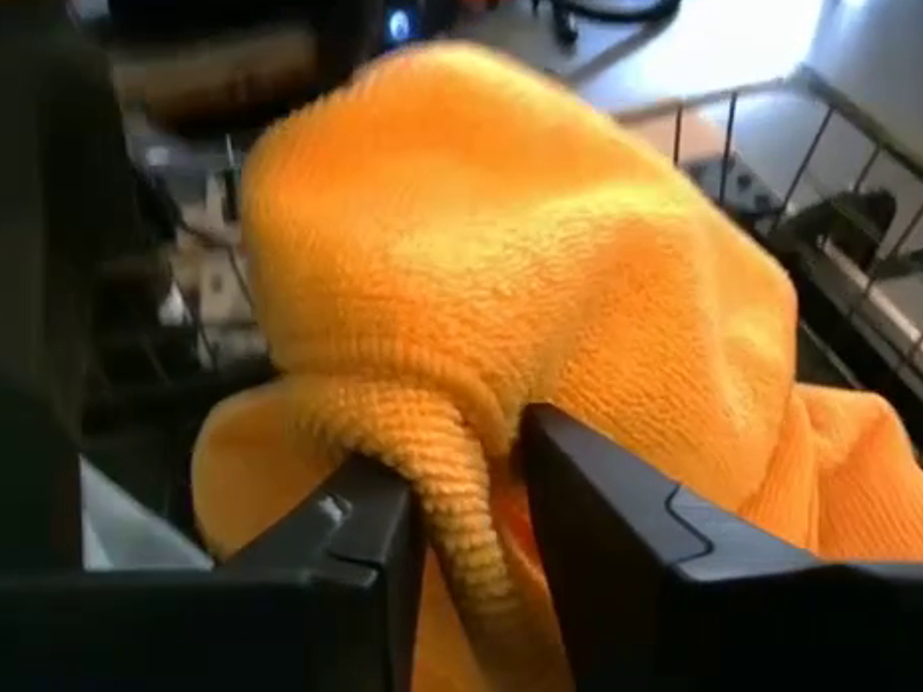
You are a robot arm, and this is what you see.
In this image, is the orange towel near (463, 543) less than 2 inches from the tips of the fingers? yes
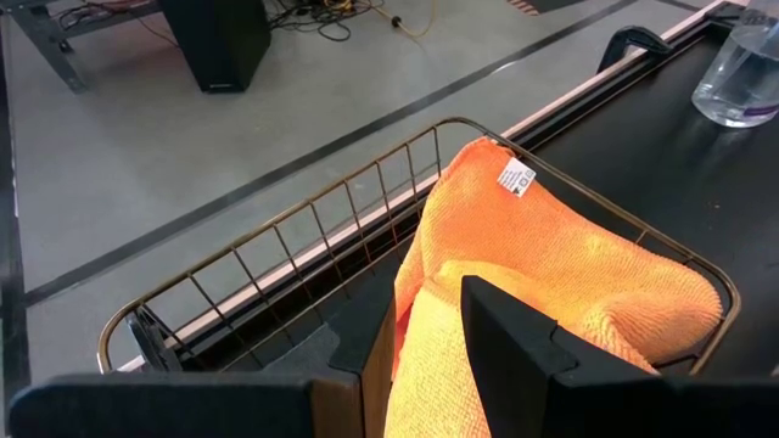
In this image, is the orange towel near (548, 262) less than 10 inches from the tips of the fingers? yes
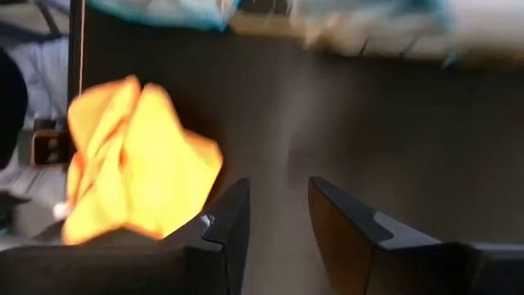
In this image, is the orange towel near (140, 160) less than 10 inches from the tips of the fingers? yes
